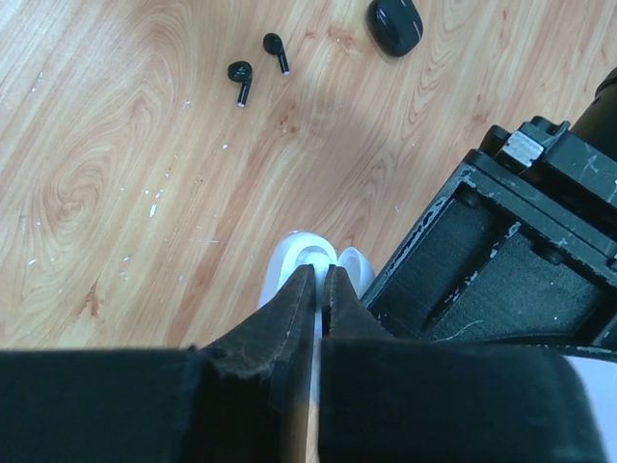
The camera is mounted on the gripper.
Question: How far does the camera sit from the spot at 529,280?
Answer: The depth is 12.5 cm.

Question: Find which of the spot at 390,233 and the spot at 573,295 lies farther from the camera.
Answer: The spot at 390,233, by depth.

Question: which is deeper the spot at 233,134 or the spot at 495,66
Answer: The spot at 495,66 is deeper.

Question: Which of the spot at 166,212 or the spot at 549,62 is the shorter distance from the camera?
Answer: The nearer one is the spot at 166,212.

